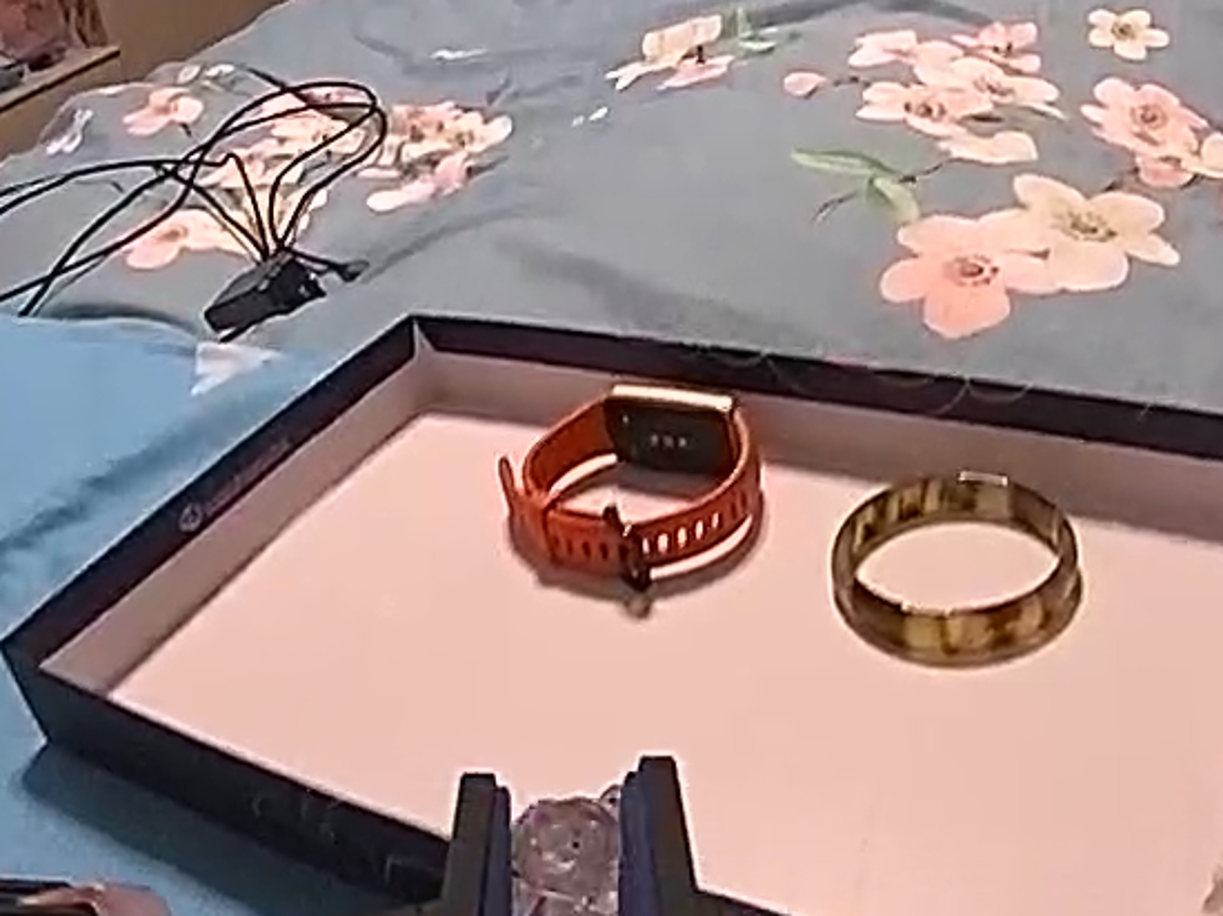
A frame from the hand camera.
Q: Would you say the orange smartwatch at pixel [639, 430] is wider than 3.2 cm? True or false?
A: true
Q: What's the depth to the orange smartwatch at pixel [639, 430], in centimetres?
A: 38.9 cm
